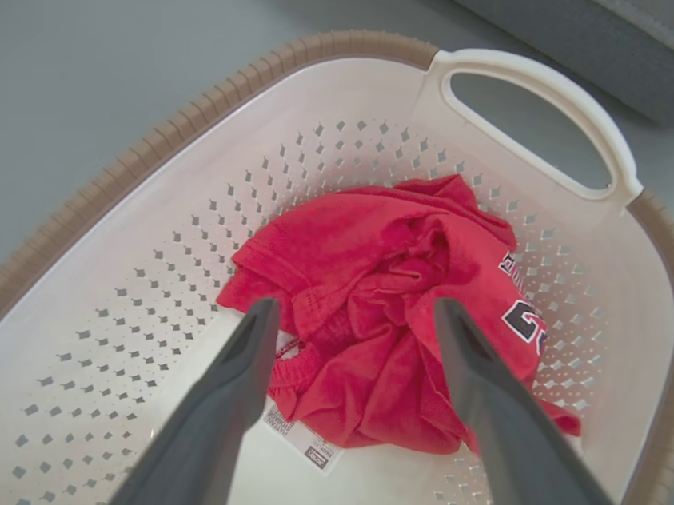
At what distance from the camera does the white care label near [301, 444] appear, in centimetres? Tell me briefly.
=> About 27.1 centimeters.
At what distance from the camera does the point at [297, 323] appear, in centimetres? Tell me briefly.
=> About 25.6 centimeters.
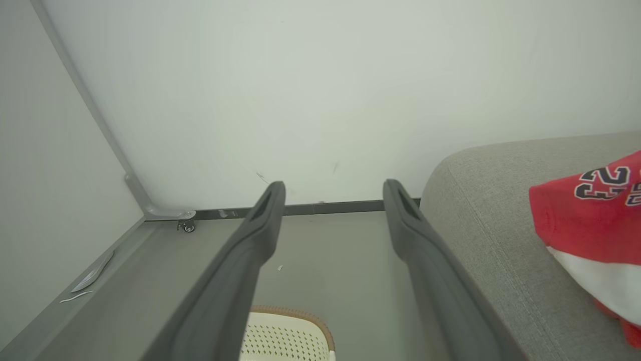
At what distance from the camera does the seat near [480, 200] appear, in centimetres? Tell me briefly.
=> About 33.7 centimeters.
At what distance from the camera does the point at [362, 162] appear, in centimetres? Tell me briefly.
=> About 74.7 centimeters.
